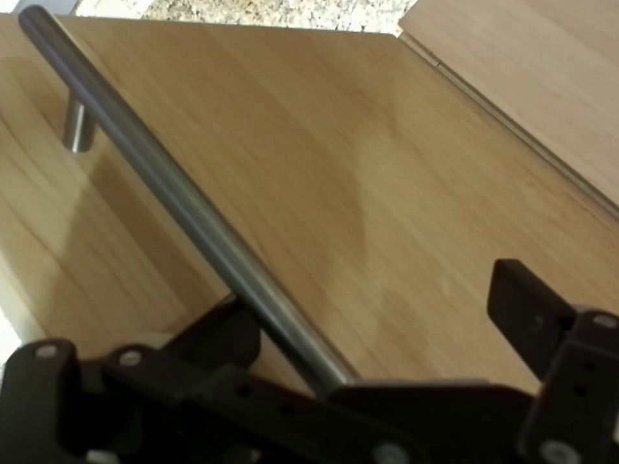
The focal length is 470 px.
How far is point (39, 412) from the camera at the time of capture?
83 millimetres

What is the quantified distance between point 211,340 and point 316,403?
3.5cm

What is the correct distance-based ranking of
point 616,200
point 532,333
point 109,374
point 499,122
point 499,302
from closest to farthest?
point 109,374 < point 532,333 < point 499,302 < point 616,200 < point 499,122

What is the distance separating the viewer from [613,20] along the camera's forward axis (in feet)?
1.275

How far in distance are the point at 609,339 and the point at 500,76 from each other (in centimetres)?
35.5

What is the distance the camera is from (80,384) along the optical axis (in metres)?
0.090

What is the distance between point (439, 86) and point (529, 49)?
7.7cm

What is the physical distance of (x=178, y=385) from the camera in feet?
0.318

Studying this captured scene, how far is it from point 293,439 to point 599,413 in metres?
0.052

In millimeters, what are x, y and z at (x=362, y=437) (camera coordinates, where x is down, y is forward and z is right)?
(32, 73, 8)

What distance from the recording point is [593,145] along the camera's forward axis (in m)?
0.391

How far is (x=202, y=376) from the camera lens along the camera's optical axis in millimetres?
97

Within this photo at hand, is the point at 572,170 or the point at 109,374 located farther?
the point at 572,170

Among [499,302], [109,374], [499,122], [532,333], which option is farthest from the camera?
[499,122]

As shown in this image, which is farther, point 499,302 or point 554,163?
point 554,163

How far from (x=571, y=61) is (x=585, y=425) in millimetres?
398

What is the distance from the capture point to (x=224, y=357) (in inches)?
3.73

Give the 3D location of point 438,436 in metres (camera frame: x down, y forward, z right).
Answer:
(0.036, 0.085, 0.023)

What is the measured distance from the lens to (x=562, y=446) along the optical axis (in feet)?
0.241

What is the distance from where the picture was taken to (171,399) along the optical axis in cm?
9.3

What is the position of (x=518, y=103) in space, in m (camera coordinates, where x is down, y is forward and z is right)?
(-0.108, 0.412, 0.175)

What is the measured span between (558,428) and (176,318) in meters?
0.116
